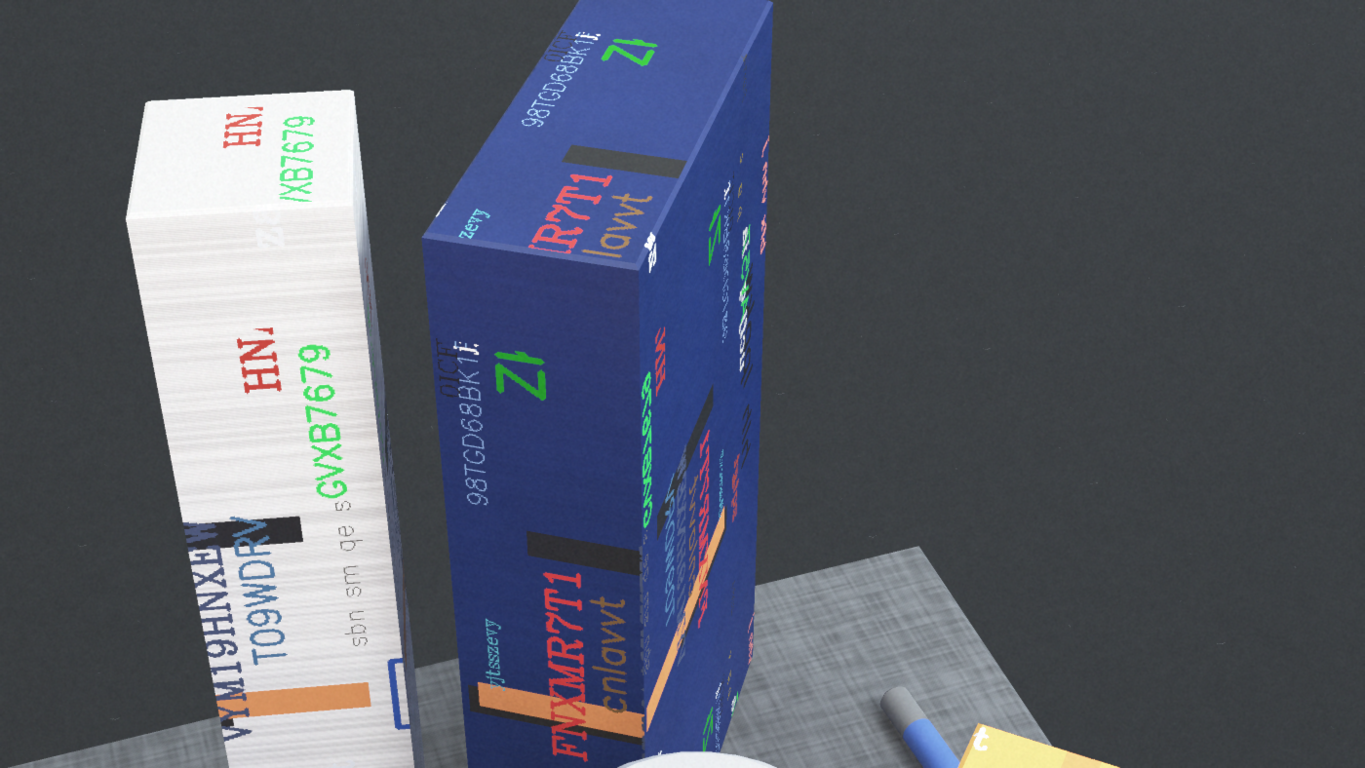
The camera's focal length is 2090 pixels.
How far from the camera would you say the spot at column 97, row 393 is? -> 213.6 cm.
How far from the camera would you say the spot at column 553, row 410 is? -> 37.8 cm.
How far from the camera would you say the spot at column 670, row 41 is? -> 41.7 cm.
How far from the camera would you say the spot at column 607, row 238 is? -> 36.0 cm.
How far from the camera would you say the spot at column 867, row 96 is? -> 262.6 cm.
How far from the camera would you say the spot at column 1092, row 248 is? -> 235.3 cm.
